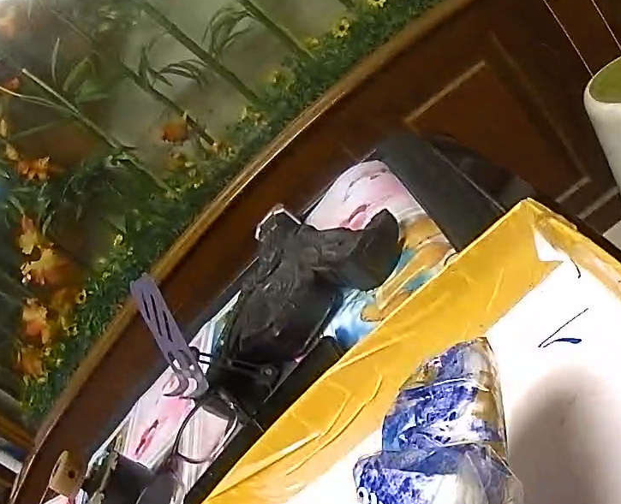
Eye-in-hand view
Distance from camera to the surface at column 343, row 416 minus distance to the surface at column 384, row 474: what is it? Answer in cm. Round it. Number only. 12
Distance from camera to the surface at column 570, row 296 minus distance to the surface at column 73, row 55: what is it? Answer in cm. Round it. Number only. -95
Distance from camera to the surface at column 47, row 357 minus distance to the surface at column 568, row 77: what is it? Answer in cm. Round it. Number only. 26
